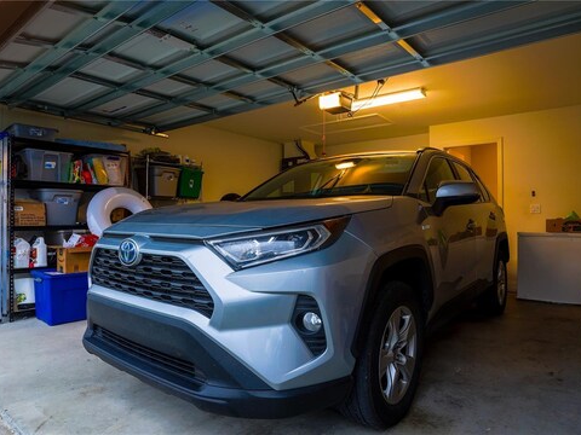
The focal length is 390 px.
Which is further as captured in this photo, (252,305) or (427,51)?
(427,51)

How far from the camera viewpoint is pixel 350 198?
1878 millimetres

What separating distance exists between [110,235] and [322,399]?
127cm

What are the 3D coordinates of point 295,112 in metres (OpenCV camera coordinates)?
(0.09, -1.53, 5.78)

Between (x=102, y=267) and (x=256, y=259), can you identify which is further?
(x=102, y=267)

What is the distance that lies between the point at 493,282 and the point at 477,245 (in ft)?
2.49

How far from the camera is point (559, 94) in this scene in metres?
4.98

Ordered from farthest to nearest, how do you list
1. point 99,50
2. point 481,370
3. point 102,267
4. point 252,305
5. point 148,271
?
point 99,50 > point 481,370 > point 102,267 > point 148,271 > point 252,305

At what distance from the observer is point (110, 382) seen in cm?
245

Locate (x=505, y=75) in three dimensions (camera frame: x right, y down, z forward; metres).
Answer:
(2.40, -1.59, 4.30)

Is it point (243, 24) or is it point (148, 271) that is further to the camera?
point (243, 24)

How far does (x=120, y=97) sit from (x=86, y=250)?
1.63 m

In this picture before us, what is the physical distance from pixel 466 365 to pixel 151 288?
2.09m

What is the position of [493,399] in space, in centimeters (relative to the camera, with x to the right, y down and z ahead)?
(109, 98, 208)

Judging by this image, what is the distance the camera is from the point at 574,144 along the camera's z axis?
5533 mm

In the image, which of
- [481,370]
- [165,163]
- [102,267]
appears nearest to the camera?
[102,267]

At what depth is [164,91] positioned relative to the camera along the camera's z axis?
4.05 m

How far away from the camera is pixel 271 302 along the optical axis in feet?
4.47

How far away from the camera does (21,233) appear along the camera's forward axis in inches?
177

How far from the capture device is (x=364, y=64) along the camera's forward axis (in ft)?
11.0

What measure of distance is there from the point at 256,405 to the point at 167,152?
5.01 meters

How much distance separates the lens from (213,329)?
138 centimetres

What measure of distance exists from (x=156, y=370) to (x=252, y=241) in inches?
25.4
